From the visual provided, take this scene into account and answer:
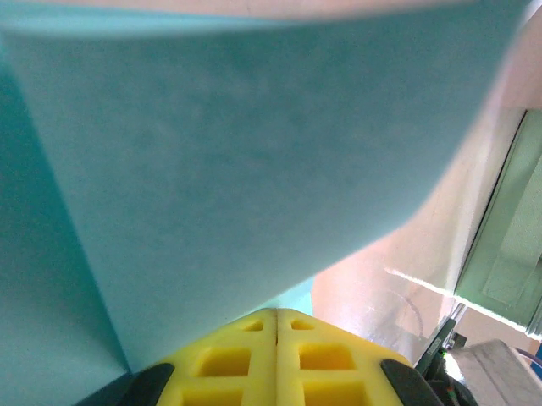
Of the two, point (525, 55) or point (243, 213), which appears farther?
point (525, 55)

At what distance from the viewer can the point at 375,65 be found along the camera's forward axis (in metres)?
0.10

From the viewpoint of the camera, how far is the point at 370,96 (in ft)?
0.32

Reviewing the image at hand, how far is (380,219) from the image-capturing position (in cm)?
13.7

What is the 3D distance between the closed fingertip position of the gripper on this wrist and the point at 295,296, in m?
0.01

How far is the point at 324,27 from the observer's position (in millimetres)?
74

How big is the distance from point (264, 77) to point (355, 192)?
58 mm

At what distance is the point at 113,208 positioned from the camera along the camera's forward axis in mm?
50

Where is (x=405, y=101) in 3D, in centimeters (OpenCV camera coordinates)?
(4.8, -3.6, 11.9)

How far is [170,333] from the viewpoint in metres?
0.07

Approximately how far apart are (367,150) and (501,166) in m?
0.35

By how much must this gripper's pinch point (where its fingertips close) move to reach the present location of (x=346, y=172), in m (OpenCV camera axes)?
(0.021, -0.044, 0.008)

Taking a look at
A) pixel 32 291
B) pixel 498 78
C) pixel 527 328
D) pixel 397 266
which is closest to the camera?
pixel 32 291

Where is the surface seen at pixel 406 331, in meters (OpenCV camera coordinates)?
(0.107, 0.103, 0.262)

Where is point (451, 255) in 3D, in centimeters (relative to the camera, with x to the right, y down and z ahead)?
(16.7, 5.0, 30.7)

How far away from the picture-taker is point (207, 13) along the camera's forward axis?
0.05 m

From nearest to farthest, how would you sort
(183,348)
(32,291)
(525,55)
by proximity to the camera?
(32,291)
(183,348)
(525,55)

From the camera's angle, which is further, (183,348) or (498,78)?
(498,78)

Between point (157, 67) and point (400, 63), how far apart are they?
0.283 ft

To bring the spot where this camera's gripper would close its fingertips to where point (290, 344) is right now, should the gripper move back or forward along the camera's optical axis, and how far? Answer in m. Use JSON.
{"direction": "back", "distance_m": 0.023}

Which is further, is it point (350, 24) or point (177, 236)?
point (350, 24)

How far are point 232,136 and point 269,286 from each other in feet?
0.15

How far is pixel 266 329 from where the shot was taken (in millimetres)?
77

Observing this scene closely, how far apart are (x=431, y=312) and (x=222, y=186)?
330 mm

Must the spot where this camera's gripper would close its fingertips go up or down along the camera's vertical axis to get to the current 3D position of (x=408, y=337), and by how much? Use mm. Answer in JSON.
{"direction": "down", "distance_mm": 77}

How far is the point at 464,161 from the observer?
222mm

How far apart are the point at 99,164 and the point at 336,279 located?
0.10 meters
